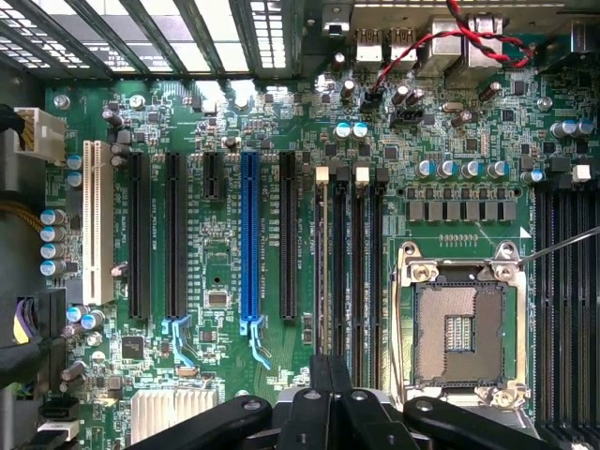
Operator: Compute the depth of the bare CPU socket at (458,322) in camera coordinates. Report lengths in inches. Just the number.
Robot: 8.1
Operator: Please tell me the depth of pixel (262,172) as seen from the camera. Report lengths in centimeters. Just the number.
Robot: 20.6
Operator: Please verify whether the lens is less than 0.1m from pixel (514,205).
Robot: no
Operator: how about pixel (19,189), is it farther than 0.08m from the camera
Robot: yes
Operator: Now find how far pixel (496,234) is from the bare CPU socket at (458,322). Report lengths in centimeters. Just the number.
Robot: 5.4
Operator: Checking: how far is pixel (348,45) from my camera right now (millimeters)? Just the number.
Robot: 199
